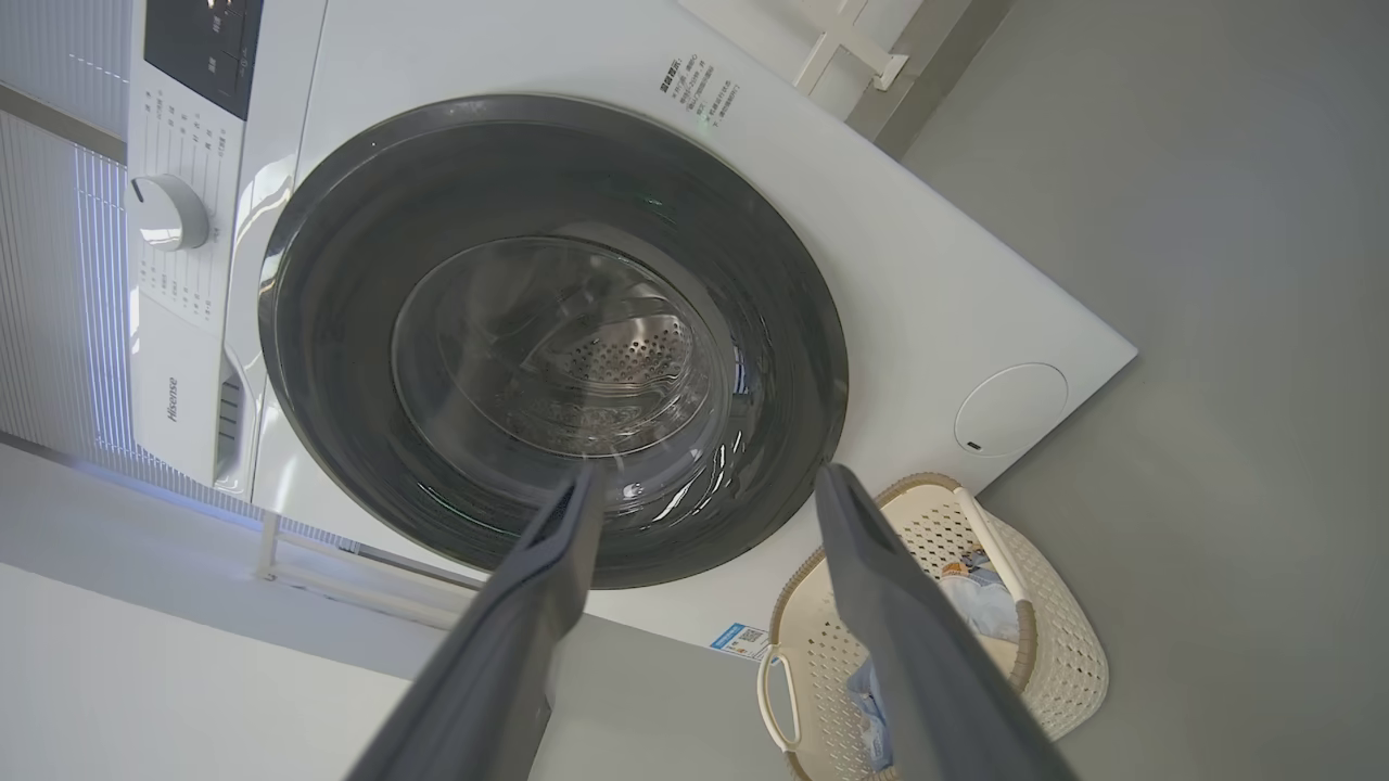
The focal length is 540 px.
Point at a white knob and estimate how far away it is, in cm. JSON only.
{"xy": [169, 213], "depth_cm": 38.4}
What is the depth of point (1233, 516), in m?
0.38
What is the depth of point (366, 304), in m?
0.41
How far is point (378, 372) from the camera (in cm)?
45.4
